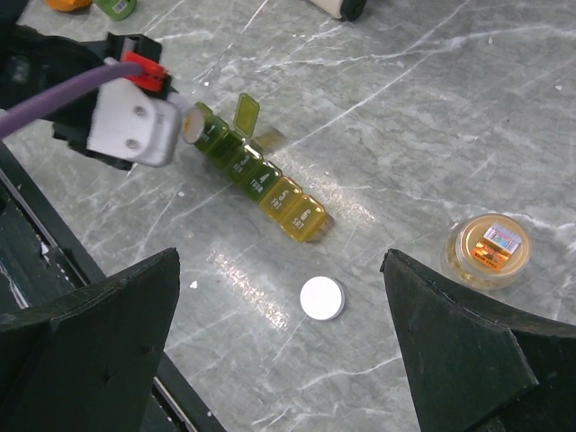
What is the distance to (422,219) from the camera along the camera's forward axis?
0.318 meters

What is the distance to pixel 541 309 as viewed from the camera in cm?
27.4

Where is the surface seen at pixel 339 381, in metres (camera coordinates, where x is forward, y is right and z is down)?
(0.307, 0.039, 0.146)

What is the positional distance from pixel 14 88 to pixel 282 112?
0.238 metres

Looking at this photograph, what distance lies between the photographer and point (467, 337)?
3.03 inches

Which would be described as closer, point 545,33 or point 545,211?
point 545,211

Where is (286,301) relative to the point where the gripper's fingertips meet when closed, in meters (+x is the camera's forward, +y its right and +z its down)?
(0.190, -0.002, 0.066)

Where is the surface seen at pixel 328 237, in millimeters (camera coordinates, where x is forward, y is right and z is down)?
(341, 32, 22)

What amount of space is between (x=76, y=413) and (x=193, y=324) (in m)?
0.297

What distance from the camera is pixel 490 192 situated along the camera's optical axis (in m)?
0.305

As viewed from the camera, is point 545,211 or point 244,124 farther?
point 244,124

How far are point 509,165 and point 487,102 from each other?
0.064m

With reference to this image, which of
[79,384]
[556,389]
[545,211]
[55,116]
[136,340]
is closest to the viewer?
[556,389]

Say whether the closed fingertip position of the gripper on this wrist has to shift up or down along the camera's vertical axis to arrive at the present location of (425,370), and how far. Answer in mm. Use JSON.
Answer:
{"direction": "down", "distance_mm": 27}

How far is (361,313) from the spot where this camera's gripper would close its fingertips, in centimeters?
19.2

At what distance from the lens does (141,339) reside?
111mm

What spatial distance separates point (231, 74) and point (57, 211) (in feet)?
0.966

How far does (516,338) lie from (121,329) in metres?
0.096

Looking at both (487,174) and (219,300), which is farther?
(219,300)

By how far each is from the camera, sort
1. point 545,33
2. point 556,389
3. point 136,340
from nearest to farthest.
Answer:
1. point 556,389
2. point 136,340
3. point 545,33

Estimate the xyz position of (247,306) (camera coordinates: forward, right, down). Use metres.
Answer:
(0.351, -0.047, 0.091)

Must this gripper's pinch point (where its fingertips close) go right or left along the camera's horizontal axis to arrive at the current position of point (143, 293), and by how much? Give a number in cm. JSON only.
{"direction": "left", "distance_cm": 4.3}

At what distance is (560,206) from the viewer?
286 millimetres

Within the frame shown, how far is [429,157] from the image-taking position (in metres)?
0.329

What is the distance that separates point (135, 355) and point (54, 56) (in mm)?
220

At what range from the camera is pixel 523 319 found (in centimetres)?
7.5

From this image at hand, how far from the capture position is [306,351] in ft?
1.058
